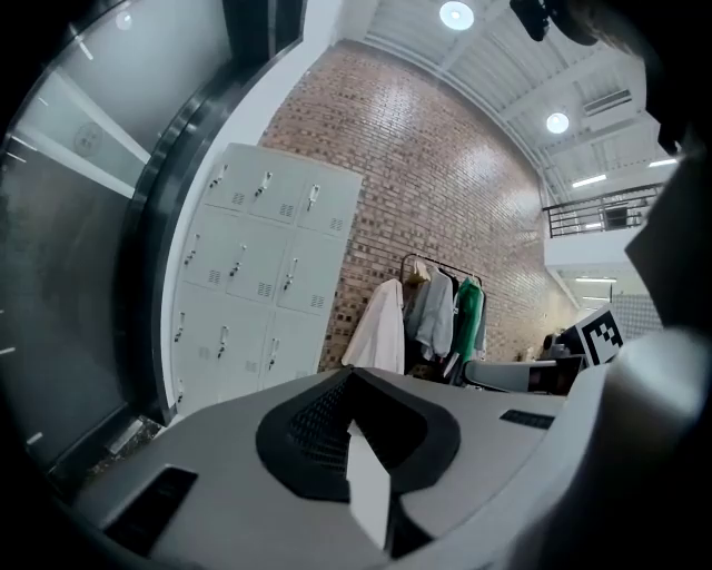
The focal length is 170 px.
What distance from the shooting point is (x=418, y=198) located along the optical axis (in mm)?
1564

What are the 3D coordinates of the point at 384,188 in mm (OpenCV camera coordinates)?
(289, -889, 1460)

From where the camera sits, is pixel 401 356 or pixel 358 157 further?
pixel 358 157

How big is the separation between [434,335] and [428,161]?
1887 mm

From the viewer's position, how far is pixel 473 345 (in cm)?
116.3

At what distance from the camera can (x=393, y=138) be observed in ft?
4.91

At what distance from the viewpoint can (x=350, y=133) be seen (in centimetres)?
136.8

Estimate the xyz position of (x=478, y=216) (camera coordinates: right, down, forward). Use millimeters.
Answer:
(1651, -869, 1834)

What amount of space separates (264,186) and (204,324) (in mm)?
838

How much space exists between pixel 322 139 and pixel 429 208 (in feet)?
4.20

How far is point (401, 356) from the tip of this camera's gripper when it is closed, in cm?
110.8

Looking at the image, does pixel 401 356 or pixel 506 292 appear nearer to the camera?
pixel 401 356

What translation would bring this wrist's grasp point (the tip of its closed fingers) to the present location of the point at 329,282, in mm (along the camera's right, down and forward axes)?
(-140, -53, 805)

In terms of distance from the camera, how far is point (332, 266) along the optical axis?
91.7cm

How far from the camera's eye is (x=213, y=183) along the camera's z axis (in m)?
0.71

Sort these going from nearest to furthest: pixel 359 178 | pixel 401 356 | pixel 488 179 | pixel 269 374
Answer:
pixel 269 374, pixel 359 178, pixel 401 356, pixel 488 179

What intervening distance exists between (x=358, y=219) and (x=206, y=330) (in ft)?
4.42

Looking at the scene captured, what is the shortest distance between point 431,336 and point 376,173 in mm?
1513

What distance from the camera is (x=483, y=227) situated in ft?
6.09

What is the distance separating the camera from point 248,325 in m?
0.80

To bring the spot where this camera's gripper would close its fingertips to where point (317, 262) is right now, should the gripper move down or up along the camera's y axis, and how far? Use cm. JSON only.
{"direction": "up", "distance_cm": 16.2}

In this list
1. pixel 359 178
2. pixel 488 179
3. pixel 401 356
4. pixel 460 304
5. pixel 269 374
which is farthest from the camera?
pixel 488 179

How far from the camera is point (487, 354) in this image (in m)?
1.92

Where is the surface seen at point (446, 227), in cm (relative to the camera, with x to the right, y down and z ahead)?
(102.1, -60.1, 166.3)

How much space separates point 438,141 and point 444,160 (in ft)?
1.03

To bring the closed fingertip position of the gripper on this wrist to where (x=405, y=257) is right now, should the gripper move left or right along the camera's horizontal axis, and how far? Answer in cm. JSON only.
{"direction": "right", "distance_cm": 40.8}

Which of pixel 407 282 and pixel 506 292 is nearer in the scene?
pixel 407 282
